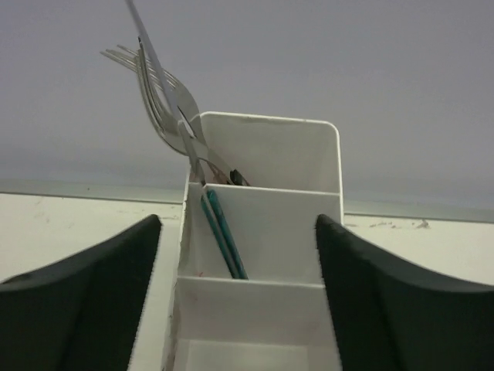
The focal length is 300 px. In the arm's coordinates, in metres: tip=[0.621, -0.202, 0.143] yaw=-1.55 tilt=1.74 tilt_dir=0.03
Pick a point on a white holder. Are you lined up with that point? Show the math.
White holder: pixel (268, 321)
Going straight down, the gripper lands at: (229, 319)
Offset right in the image ≈ 0.025 m
Offset up in the image ≈ -0.006 m
Image right, in the arm's axes = (cos(yaw), sin(yaw)) = (cos(-1.55), sin(-1.55)) = (0.021, -1.000)
Image up, in the arm's axes = (-sin(yaw), cos(yaw)) = (1.000, 0.021)
Move = offset right × image right + offset up × image up = 0.025 × (0.021, -1.000) + (-0.006) × (1.000, 0.021) = (-0.005, -0.025) m
Target = tip + move = (0.621, -0.202) + (-0.005, -0.025) = (0.616, -0.227) m
Length of the move = √((-0.005)² + (-0.025)²) = 0.025 m
Lined up (within 0.02 m)? 0.025 ≥ 0.02, so no
